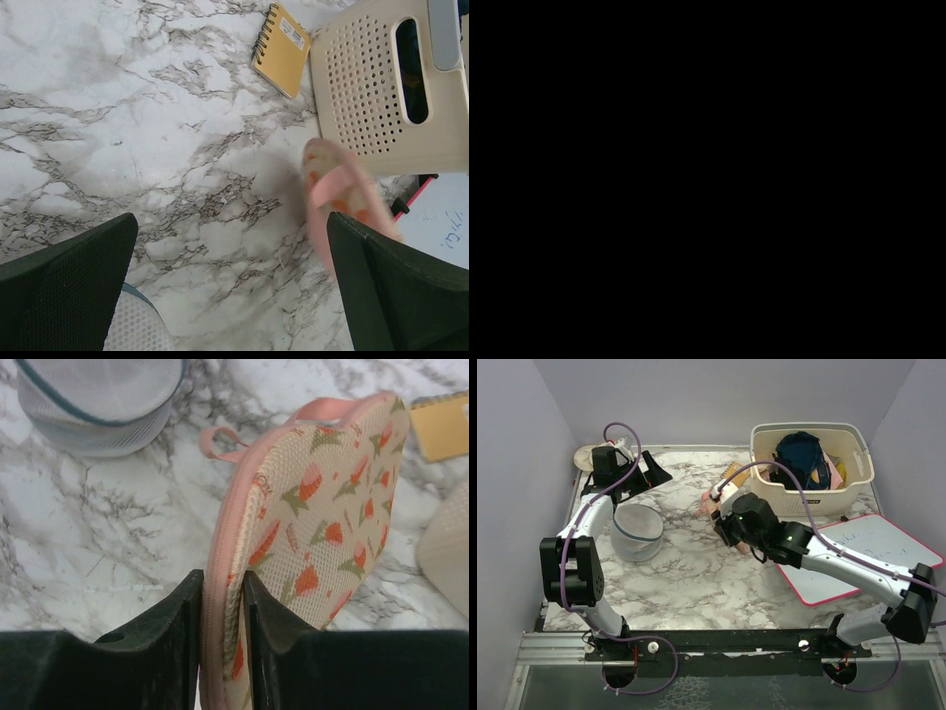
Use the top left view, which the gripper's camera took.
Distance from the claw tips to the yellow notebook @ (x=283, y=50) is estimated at 334 millimetres.
